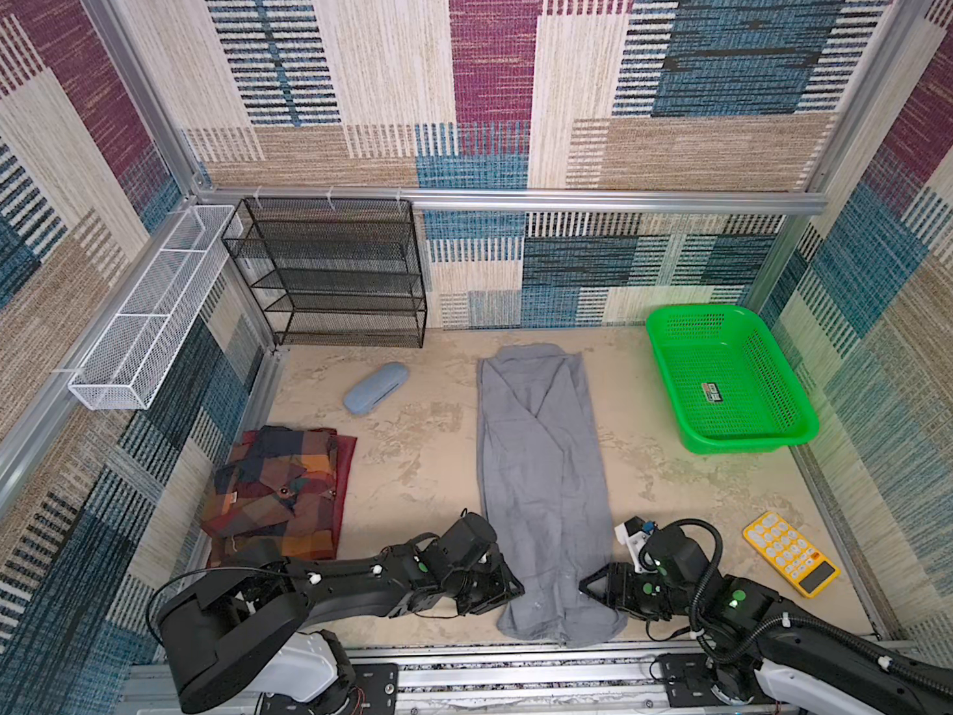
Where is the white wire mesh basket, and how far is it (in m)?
(127, 362), 0.720 m
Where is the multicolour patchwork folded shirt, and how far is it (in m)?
(237, 485), 0.919 m
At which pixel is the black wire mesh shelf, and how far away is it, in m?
(324, 273), 1.138 m
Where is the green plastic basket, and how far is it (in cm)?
(728, 389), 111.5 cm
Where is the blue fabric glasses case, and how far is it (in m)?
(388, 378), 1.113 m
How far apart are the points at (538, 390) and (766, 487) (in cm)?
48.9
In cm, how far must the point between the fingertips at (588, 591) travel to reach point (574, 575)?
3.3
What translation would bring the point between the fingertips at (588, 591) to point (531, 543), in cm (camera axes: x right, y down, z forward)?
-9.0, -6.1, 5.9
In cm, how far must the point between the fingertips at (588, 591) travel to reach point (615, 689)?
14.2
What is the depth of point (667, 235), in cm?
107.9
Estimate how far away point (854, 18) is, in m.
0.767
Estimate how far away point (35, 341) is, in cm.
62.0
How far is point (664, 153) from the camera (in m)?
0.932
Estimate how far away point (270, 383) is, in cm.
116.6
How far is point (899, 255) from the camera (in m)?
0.793
